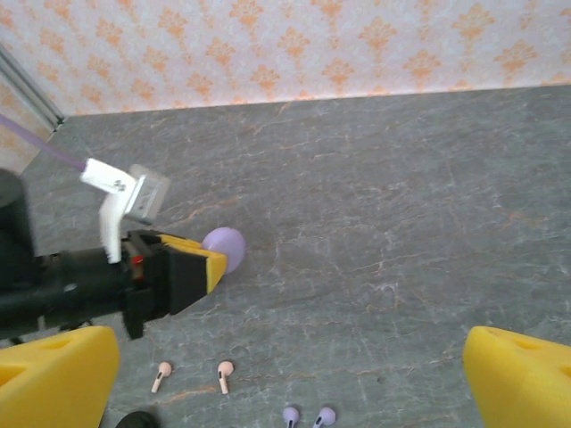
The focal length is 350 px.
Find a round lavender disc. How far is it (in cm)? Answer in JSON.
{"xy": [227, 241], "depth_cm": 34.3}
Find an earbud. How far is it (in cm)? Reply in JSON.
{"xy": [165, 369], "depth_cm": 39.6}
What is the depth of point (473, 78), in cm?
59.5
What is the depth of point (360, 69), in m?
0.62
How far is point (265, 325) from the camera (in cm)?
41.1
